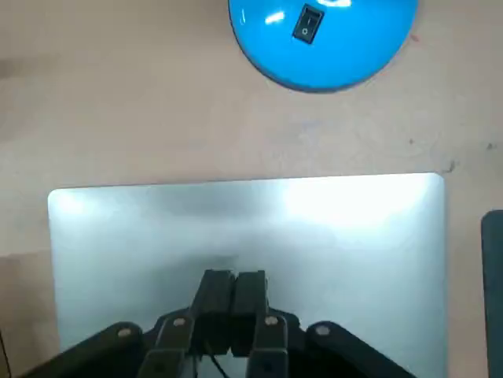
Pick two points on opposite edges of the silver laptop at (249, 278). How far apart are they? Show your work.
Actual span ≈ 30.9 cm
Opposite edges: (55, 282), (445, 275)
Span in the image = √((445 - 55)² + (282 - 275)²) = 390 px
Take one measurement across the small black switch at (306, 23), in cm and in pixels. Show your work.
Actual span ≈ 1.3 cm
Opposite edges: (299, 20), (317, 28)
Span in the image = √((317 - 299)² + (28 - 20)²) = 20 px
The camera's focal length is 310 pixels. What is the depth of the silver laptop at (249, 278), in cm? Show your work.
Depth = focal length × actual span / span in the image = 310 × 30.9 / 390 = 24.6 cm
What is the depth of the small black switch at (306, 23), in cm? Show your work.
Depth = focal length × actual span / span in the image = 310 × 1.3 / 20 = 20.1 cm
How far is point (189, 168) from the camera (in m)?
0.240
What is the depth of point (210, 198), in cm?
23.4
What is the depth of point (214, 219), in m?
0.235
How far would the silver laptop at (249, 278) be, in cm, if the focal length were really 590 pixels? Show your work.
Depth = focal length × actual span / span in the image = 590 × 30.9 / 390 = 46.7 cm
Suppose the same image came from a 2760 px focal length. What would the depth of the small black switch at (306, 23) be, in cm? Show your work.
Depth = focal length × actual span / span in the image = 2760 × 1.3 / 20 = 179.4 cm
